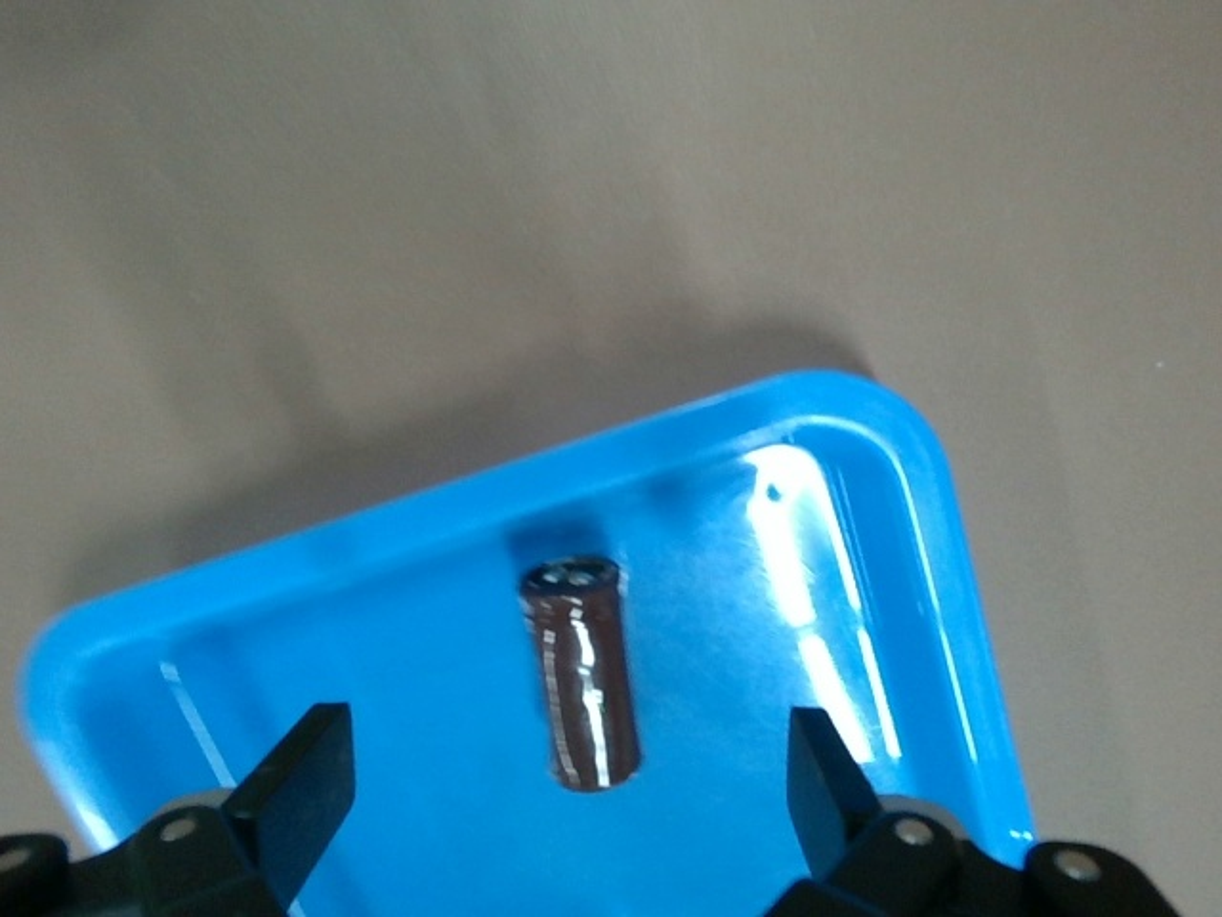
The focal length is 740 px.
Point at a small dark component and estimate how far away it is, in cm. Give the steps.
Position in the image: (569, 597)
Endpoints: (567, 558), (594, 789)
Size in the image = sqrt((594 - 567)**2 + (789 - 558)**2) = 233 px
Real size ~ 6.6 cm
Distance = focal length * real size / size in the image = 740 * 6.6 / 233 = 21.0 cm
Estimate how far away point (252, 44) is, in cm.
19.2
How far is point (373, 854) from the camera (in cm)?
24.8
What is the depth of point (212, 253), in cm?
20.4
